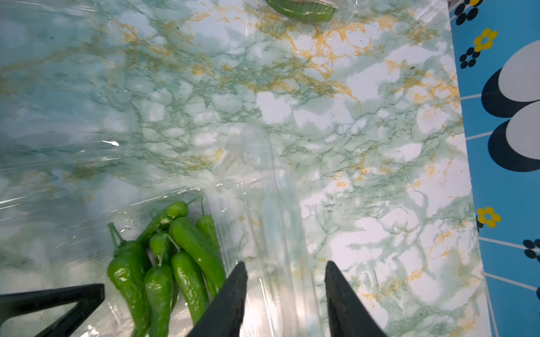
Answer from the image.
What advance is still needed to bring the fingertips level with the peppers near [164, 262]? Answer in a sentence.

Looking down the gripper's axis, the fingertips are behind the peppers near [164, 262] by 6.1 cm.

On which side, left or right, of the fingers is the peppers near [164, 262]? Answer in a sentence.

The side of the gripper that the peppers near [164, 262] is on is the left.

